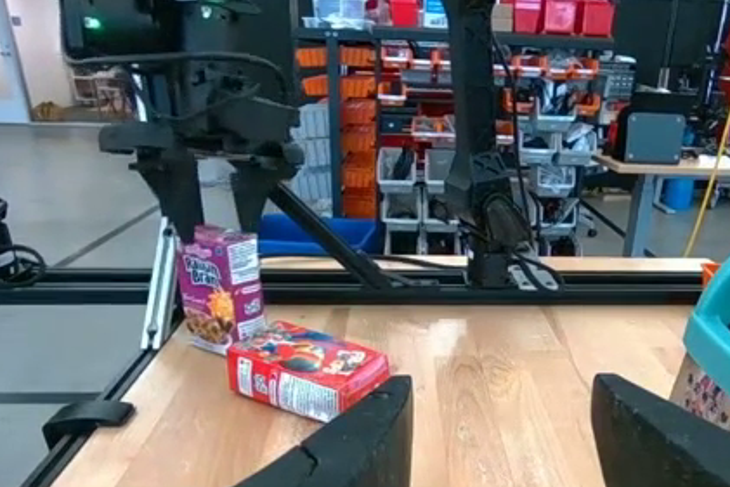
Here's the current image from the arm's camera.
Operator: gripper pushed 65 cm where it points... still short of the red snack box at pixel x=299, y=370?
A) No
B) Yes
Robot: A
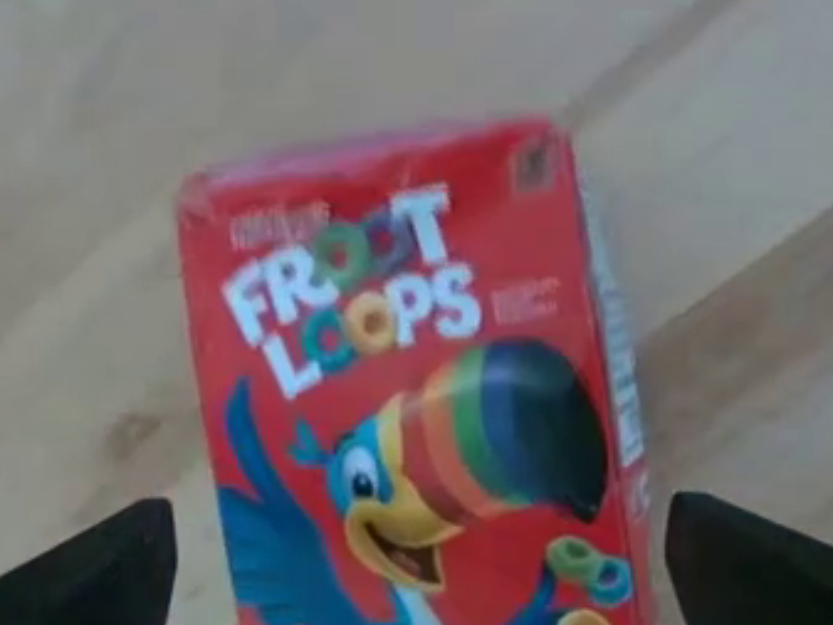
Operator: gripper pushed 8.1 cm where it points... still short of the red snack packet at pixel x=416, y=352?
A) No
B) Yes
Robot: A
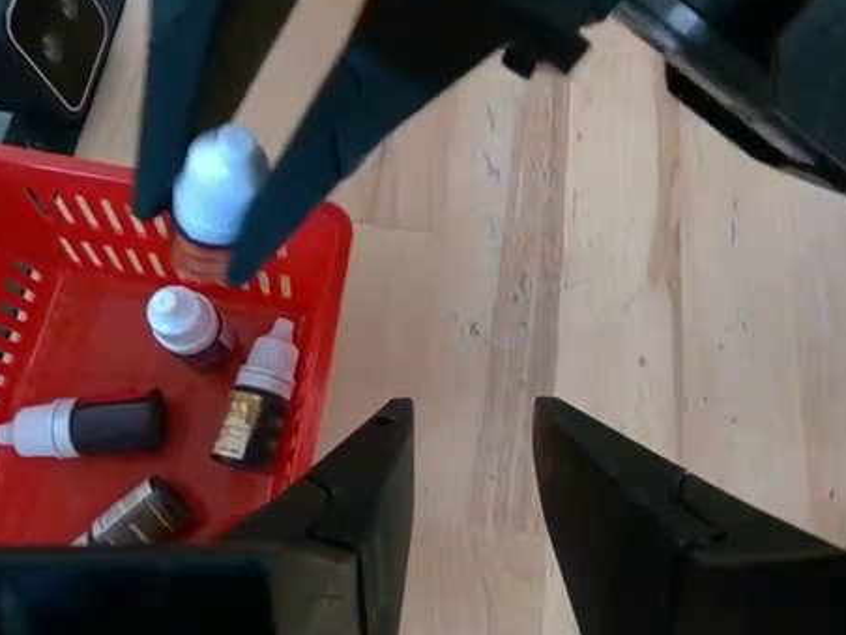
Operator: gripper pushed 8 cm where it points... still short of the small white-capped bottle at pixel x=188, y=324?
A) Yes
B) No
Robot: B
